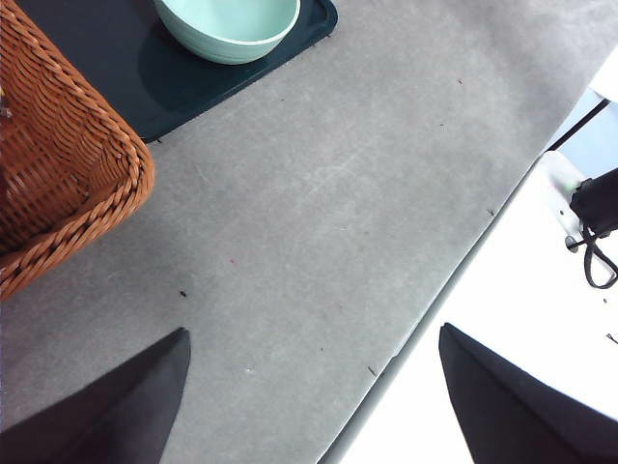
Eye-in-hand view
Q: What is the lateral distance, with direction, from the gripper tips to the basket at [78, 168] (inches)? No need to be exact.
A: left 6 inches
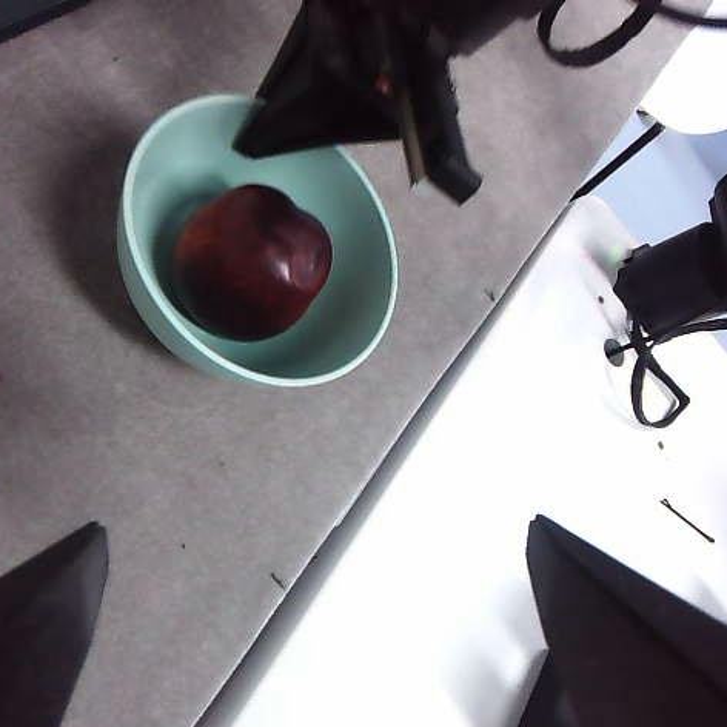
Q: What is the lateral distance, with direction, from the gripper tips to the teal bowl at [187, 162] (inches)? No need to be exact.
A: left 2 inches
